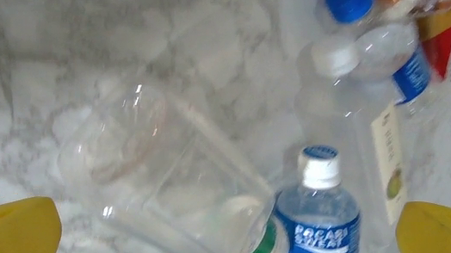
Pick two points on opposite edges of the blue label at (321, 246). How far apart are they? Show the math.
True size: about 4.9 cm
Endpoints: (290, 245), (358, 248)
Size in the image = sqrt((358 - 290)^2 + (248 - 245)^2) = 68 px
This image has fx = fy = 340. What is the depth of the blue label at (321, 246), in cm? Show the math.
Depth = focal length * true size / size in the image = 340 * 4.9 / 68 = 24.5 cm
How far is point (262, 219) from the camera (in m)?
0.21
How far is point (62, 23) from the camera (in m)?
0.15
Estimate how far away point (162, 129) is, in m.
0.19
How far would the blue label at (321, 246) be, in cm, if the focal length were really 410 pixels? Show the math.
Depth = focal length * true size / size in the image = 410 * 4.9 / 68 = 29.5 cm
